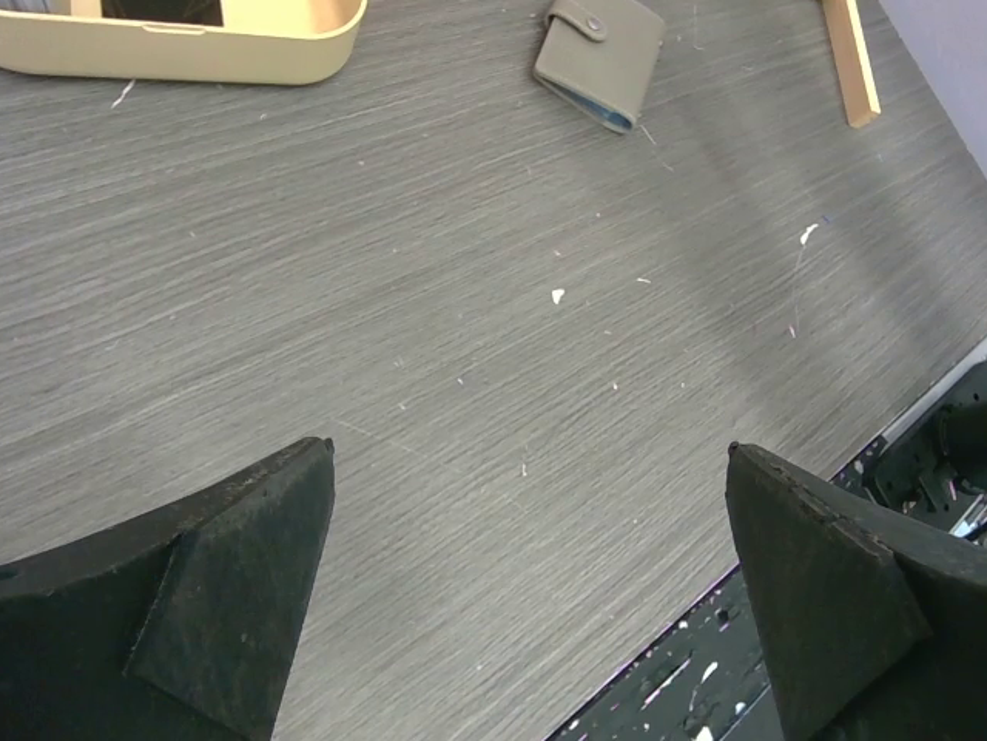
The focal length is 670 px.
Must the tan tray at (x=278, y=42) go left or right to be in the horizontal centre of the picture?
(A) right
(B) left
A
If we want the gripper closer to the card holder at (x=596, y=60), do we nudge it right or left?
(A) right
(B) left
A
